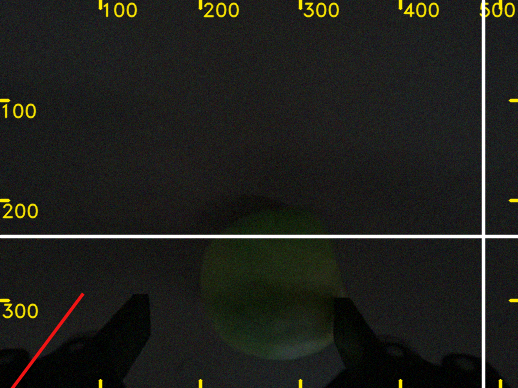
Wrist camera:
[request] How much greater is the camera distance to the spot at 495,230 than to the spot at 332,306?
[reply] 0.076 m.
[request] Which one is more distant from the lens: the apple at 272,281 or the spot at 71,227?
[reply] The spot at 71,227.
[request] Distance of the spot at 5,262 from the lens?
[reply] 0.198 m.
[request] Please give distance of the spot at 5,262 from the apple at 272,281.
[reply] 0.178 m.
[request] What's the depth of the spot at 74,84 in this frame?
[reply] 0.170 m.
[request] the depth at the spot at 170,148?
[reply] 0.184 m.
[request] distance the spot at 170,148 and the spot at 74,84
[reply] 0.060 m.
